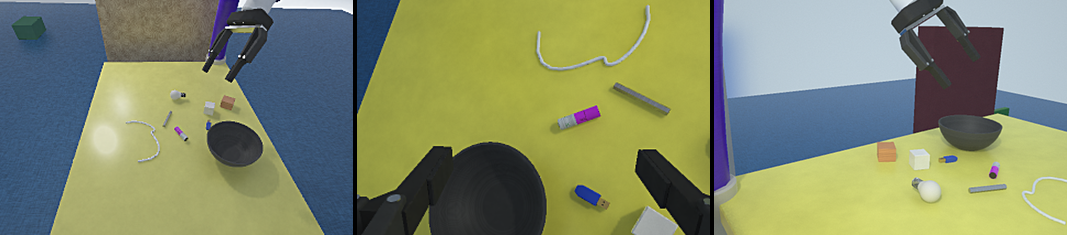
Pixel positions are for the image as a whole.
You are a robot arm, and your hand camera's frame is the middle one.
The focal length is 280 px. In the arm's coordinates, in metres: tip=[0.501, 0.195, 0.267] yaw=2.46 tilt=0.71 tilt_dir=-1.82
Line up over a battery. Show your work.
Battery: at (578, 118)
Spot straight below the gripper: (589, 183)
Error right in the picture ≈ -0.006 m
Error up in the picture ≈ 0.074 m
Picture right, in the arm's axes = (cos(yaw), sin(yaw)) = (cos(2.46), sin(2.46)) = (-0.777, 0.630)
Picture up, in the arm's axes = (-sin(yaw), cos(yaw)) = (-0.630, -0.777)
Move = error right × picture right + error up × picture up = -0.006 × (-0.777, 0.630) + 0.074 × (-0.630, -0.777) = (-0.042, -0.061) m
Goal = tip + move = (0.501, 0.195) + (-0.042, -0.061) = (0.459, 0.134) m
Distance to move = √((-0.042)² + (-0.061)²) = 0.074 m
Lined up already (within 0.02 m)? 0.074 ≥ 0.02, so no
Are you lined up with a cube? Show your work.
Cube: at (654, 228)
Spot straight below the gripper: (589, 183)
Error right in the picture ≈ 0.062 m
Error up in the picture ≈ -0.045 m
Picture right, in the arm's axes = (cos(yaw), sin(yaw)) = (cos(2.46), sin(2.46)) = (-0.777, 0.630)
Picture up, in the arm's axes = (-sin(yaw), cos(yaw)) = (-0.630, -0.777)
Move = error right × picture right + error up × picture up = 0.062 × (-0.777, 0.630) + (-0.045) × (-0.630, -0.777) = (-0.020, 0.074) m
Goal = tip + move = (0.501, 0.195) + (-0.020, 0.074) = (0.481, 0.269) m
Distance to move = √((-0.020)² + 0.074²) = 0.077 m
Lined up (within 0.02 m)? 0.077 ≥ 0.02, so no
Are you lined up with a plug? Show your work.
Plug: at (591, 197)
Spot straight below the gripper: (589, 183)
Error right in the picture ≈ 0.003 m
Error up in the picture ≈ -0.016 m
Picture right, in the arm's axes = (cos(yaw), sin(yaw)) = (cos(2.46), sin(2.46)) = (-0.777, 0.630)
Picture up, in the arm's axes = (-sin(yaw), cos(yaw)) = (-0.630, -0.777)
Move = error right × picture right + error up × picture up = 0.003 × (-0.777, 0.630) + (-0.016) × (-0.630, -0.777) = (0.008, 0.014) m
Goal = tip + move = (0.501, 0.195) + (0.008, 0.014) = (0.509, 0.209) m
Distance to move = √(0.008² + 0.014²) = 0.016 m
Lined up (within 0.02 m)? 0.016 < 0.02, so yes
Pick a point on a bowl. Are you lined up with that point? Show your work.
Bowl: at (488, 211)
Spot straight below the gripper: (589, 183)
Error right in the picture ≈ -0.123 m
Error up in the picture ≈ -0.032 m
Picture right, in the arm's axes = (cos(yaw), sin(yaw)) = (cos(2.46), sin(2.46)) = (-0.777, 0.630)
Picture up, in the arm's axes = (-sin(yaw), cos(yaw)) = (-0.630, -0.777)
Move = error right × picture right + error up × picture up = -0.123 × (-0.777, 0.630) + (-0.032) × (-0.630, -0.777) = (0.116, -0.053) m
Goal = tip + move = (0.501, 0.195) + (0.116, -0.053) = (0.617, 0.142) m
Distance to move = √(0.116² + (-0.053)²) = 0.128 m
Lined up (within 0.02 m)? 0.128 ≥ 0.02, so no
